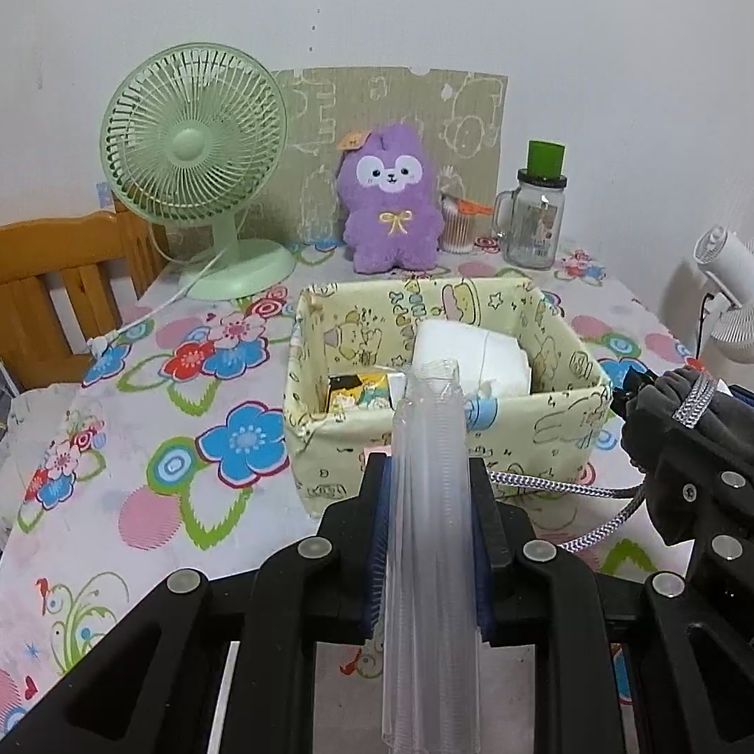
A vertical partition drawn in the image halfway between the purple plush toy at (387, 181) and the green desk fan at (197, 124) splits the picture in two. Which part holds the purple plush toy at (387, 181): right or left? Right.
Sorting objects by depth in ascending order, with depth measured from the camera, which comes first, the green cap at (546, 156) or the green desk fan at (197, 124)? The green desk fan.
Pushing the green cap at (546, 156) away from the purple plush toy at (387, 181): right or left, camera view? Right.
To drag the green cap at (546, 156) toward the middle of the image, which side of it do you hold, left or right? Left.
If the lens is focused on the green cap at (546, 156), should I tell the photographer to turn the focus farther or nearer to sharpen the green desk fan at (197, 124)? Nearer.
